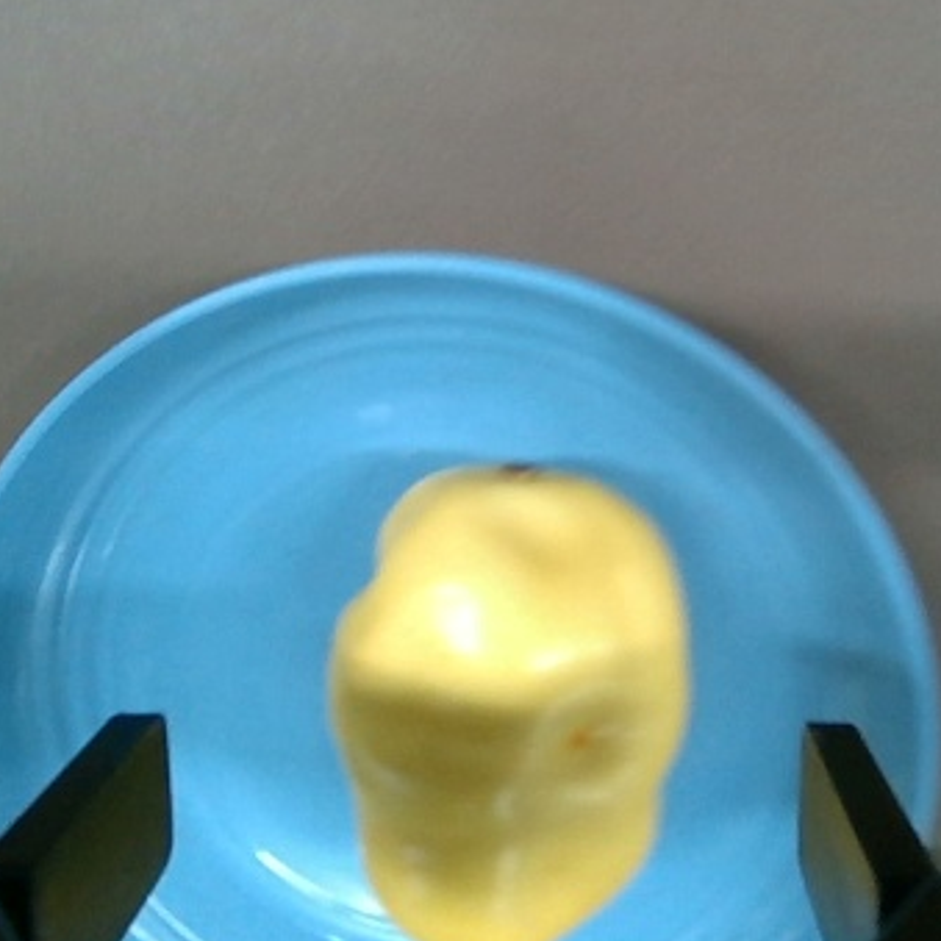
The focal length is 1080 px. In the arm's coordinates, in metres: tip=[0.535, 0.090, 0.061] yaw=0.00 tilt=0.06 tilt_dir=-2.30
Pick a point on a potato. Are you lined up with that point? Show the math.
Potato: at (509, 695)
Where the gripper would land: (500, 710)
Gap right in the picture ≈ 0.001 m
Gap up in the picture ≈ 0.002 m
Picture right, in the arm's axes = (cos(yaw), sin(yaw)) = (cos(0.00), sin(0.00)) = (1.000, 0.000)
Picture up, in the arm's axes = (-sin(yaw), cos(yaw)) = (0.000, 1.000)
Move = gap right × picture right + gap up × picture up = 0.001 × (1.000, 0.000) + 0.002 × (0.000, 1.000) = (0.001, 0.002) m
New position = tip + move = (0.535, 0.090) + (0.001, 0.002) = (0.536, 0.092) m
Length of the move = √(0.001² + 0.002²) = 0.002 m
Lined up (within 0.02 m)? 0.002 < 0.02, so yes
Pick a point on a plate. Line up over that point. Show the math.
Plate: at (145, 517)
Where the gripper would land: (500, 710)
Gap right in the picture ≈ -0.077 m
Gap up in the picture ≈ 0.018 m
Picture right, in the arm's axes = (cos(yaw), sin(yaw)) = (cos(0.00), sin(0.00)) = (1.000, 0.000)
Picture up, in the arm's axes = (-sin(yaw), cos(yaw)) = (0.000, 1.000)
Move = gap right × picture right + gap up × picture up = -0.077 × (1.000, 0.000) + 0.018 × (0.000, 1.000) = (-0.077, 0.018) m
New position = tip + move = (0.535, 0.090) + (-0.077, 0.018) = (0.458, 0.108) m
Length of the move = √((-0.077)² + 0.018²) = 0.079 m
Lined up before moving (within 0.02 m)? 0.079 ≥ 0.02, so no
